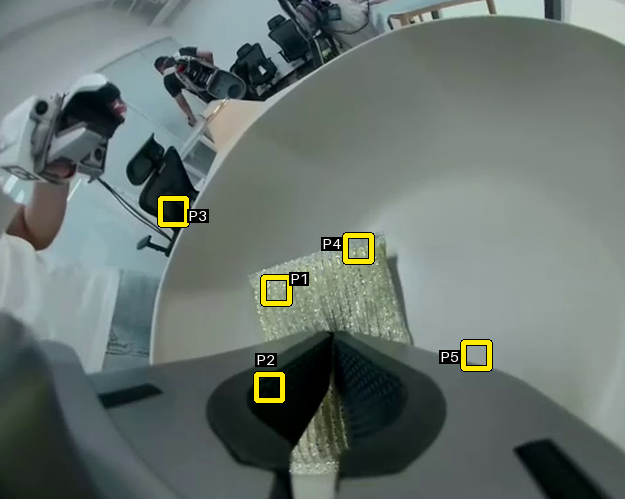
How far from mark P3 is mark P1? My estimate is 139.3 cm.
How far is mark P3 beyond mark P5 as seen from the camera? Roughly 105.8 cm farther from the camera.
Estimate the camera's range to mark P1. Around 12.9 cm.
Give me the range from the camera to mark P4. About 12.2 cm.
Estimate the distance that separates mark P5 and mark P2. About 12.9 cm apart.
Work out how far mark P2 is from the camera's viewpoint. Maybe 6.4 cm.
